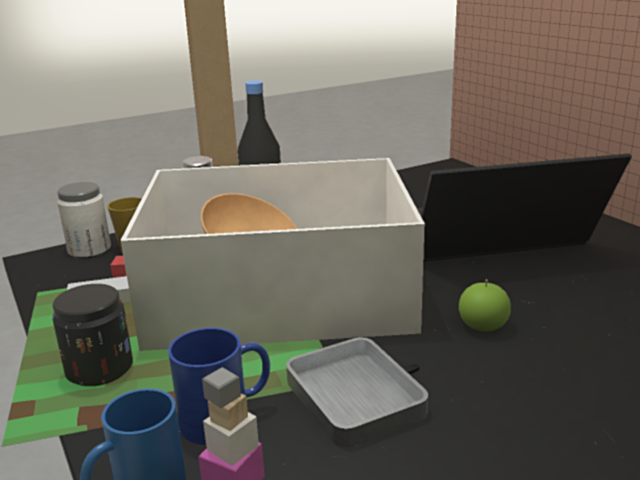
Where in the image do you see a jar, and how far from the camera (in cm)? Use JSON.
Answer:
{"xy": [83, 219], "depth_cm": 121.2}

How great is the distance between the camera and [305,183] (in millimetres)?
1179

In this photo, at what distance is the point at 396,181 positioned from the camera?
1.078 metres

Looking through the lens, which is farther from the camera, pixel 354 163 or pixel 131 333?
pixel 354 163

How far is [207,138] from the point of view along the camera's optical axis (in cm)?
382.9

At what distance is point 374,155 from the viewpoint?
4.153 meters

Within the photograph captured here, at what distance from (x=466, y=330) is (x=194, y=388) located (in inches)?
16.57

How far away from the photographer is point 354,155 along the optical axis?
4167mm

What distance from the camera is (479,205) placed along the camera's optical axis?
109.8cm

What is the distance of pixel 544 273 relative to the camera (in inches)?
44.42

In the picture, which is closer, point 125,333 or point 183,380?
point 183,380

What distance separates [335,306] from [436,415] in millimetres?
216

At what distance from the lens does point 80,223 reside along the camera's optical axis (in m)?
1.213

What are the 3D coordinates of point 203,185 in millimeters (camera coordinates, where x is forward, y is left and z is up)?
(1169, 201, 94)

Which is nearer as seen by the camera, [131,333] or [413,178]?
[131,333]

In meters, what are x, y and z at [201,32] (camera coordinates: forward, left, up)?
(3.609, 0.631, 1.105)

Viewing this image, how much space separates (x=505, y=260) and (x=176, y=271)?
582mm

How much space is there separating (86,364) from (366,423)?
1.200ft
